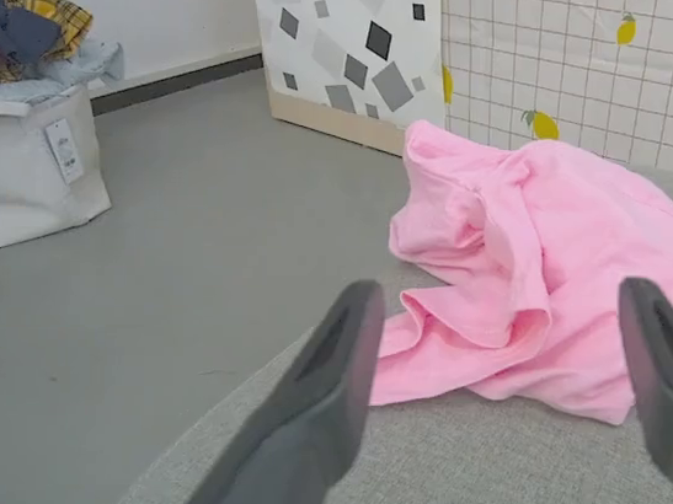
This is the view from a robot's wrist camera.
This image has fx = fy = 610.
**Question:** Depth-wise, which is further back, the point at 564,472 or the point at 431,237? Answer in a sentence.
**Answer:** The point at 431,237 is more distant.

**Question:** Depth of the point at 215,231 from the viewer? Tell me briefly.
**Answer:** About 123.7 cm from the camera.

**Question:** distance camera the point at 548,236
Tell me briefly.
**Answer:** Roughly 31.9 cm.

